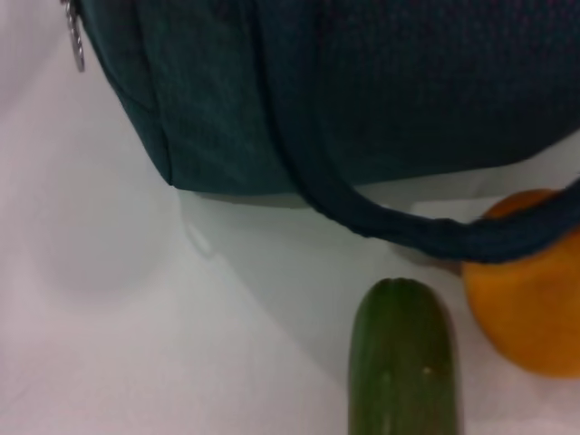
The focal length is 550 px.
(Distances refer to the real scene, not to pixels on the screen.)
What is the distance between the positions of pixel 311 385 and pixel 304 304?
35mm

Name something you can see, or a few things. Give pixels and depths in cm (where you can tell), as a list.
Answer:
- pear (526, 309): 21.0 cm
- bag (362, 91)

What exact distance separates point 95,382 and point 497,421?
0.578 feet

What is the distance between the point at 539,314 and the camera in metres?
0.208

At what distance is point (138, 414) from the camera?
0.800ft

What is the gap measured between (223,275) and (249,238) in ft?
0.069

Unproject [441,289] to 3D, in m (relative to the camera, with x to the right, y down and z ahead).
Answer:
(0.066, 0.032, 0.250)

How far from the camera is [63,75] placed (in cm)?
27.8

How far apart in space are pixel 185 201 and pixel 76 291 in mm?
64

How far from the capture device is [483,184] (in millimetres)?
261

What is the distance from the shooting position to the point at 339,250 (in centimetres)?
25.5

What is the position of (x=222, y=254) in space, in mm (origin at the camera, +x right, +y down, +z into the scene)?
(-34, 16, 256)

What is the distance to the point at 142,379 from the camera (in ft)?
0.809

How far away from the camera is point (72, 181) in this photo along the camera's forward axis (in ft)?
0.871

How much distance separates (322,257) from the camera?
254mm

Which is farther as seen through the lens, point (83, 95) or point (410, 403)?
point (83, 95)

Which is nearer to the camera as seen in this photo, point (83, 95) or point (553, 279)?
point (553, 279)
